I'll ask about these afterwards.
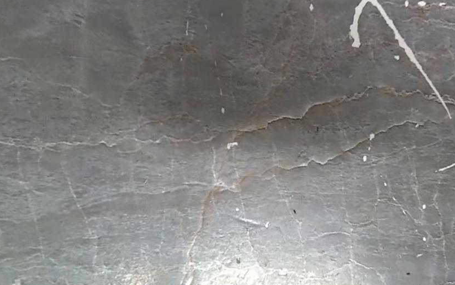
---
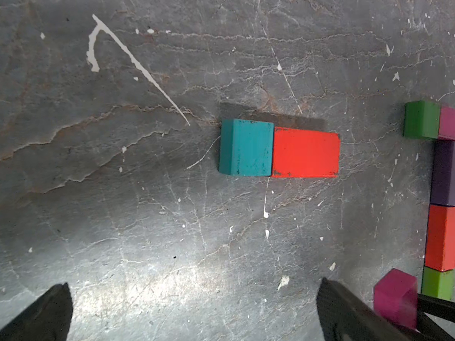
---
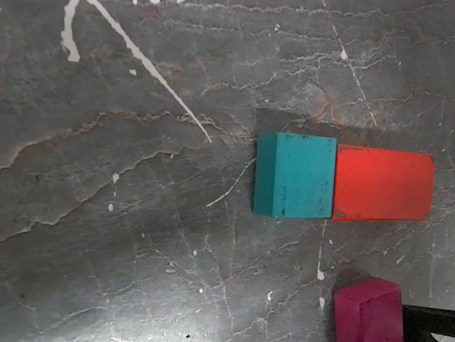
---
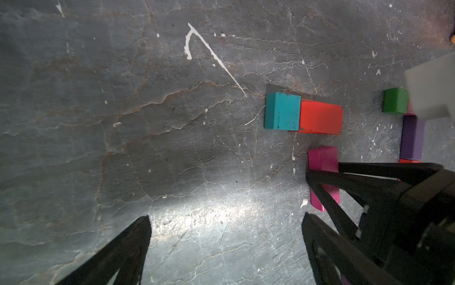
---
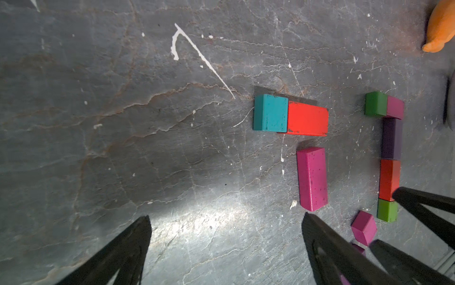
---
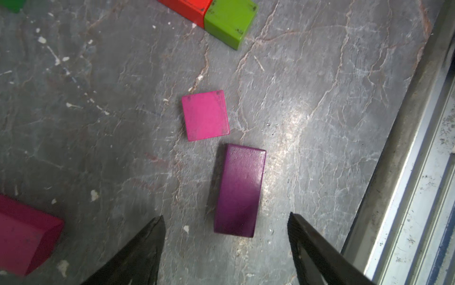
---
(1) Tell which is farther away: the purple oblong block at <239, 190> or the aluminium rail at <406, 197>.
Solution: The more distant is the aluminium rail.
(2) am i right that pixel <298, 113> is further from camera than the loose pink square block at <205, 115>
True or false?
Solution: true
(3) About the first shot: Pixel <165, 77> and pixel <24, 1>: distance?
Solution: It's about 0.060 m.
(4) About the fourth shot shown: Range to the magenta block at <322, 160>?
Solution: Maybe 0.165 m.
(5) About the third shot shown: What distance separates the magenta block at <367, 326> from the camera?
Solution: I'd estimate 0.166 m.
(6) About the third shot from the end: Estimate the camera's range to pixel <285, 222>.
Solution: Pixel <285, 222> sits about 0.168 m away.
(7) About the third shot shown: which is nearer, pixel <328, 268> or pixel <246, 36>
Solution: Pixel <246, 36> sits closer.
